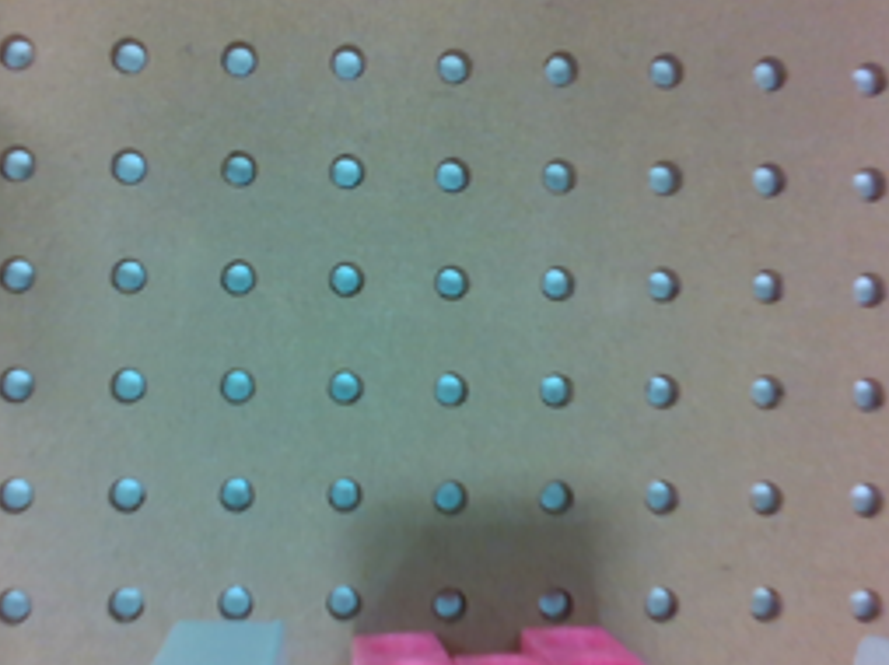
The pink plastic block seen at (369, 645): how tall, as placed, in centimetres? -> 2 cm
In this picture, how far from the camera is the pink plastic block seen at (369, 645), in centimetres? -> 24 cm
